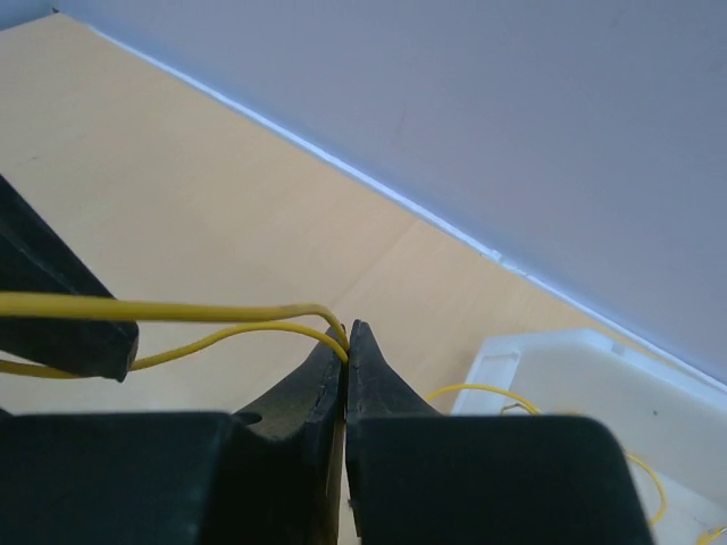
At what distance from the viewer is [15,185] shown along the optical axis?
1.157ft

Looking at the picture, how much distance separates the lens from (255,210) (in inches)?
14.06

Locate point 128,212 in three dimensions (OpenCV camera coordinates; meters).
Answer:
(-0.183, -0.048, 0.344)

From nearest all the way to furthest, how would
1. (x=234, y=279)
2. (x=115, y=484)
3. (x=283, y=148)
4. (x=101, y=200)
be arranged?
(x=115, y=484) < (x=234, y=279) < (x=101, y=200) < (x=283, y=148)

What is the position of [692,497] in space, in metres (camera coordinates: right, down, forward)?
(0.183, 0.124, 0.249)

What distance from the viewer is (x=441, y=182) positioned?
1.147 feet

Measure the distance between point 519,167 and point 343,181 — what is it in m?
0.15

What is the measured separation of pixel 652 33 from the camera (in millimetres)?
209

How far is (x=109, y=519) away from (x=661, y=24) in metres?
0.27

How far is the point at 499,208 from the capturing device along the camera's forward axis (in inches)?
13.02

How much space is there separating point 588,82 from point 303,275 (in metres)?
0.21

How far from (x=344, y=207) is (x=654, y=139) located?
0.22 meters

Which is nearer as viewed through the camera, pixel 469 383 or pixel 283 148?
pixel 469 383

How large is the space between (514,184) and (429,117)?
0.248 ft

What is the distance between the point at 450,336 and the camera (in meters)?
0.30

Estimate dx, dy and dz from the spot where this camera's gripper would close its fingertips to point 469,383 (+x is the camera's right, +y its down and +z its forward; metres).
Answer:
(0.062, 0.040, 0.098)

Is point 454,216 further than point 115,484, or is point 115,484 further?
point 454,216

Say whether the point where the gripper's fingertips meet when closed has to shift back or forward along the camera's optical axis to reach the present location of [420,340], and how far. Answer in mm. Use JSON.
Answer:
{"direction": "forward", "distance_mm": 151}

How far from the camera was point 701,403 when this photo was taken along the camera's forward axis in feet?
0.67

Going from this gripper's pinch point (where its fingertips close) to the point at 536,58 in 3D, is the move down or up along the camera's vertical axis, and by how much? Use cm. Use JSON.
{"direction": "up", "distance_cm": 14.0}

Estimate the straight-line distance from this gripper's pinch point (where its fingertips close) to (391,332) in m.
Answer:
0.15

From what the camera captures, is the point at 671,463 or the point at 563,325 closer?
the point at 671,463

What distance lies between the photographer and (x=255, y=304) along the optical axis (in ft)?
1.00

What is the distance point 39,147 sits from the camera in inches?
14.97

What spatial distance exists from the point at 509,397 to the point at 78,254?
30.2cm

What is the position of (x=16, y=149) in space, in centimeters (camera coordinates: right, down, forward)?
(-29.6, -10.7, 37.6)

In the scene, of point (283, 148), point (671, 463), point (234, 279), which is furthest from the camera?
point (283, 148)
